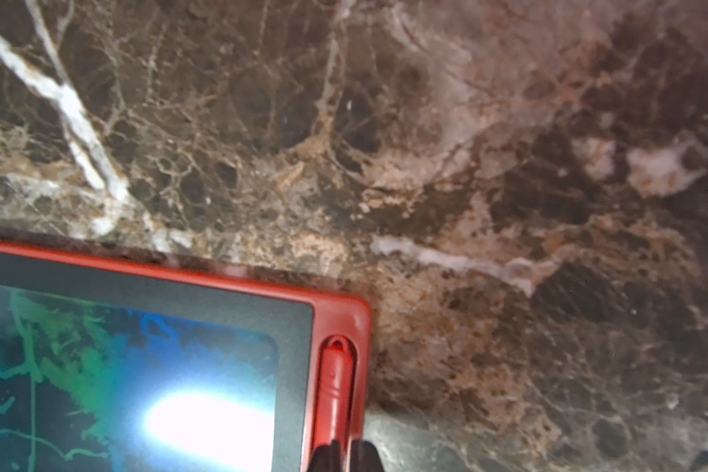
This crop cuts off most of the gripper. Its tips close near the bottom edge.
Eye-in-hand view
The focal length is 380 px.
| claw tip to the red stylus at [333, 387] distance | 17 mm |
